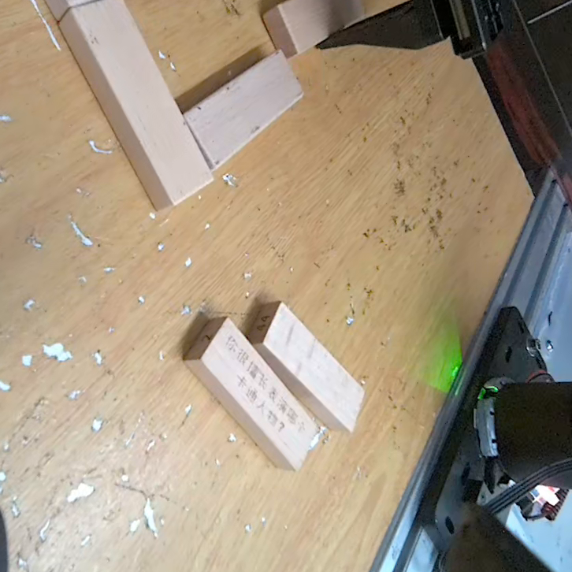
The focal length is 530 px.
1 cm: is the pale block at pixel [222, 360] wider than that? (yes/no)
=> yes
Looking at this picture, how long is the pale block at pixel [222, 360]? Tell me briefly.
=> Somewhere around 7.9 cm.
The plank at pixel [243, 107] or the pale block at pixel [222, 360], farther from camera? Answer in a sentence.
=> The plank is more distant.
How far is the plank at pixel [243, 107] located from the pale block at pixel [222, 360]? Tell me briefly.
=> Just about 12.3 cm.
